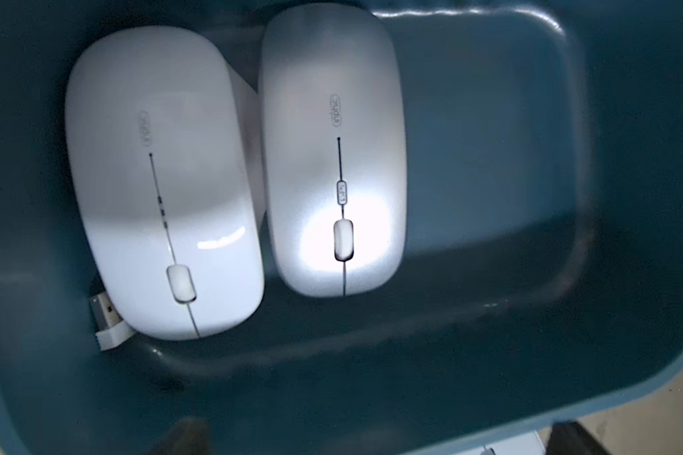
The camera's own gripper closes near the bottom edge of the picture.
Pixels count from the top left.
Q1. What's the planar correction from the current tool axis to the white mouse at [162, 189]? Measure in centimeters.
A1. left 7.1 cm, up 2.2 cm

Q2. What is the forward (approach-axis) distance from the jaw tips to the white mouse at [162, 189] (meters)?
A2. 0.067 m

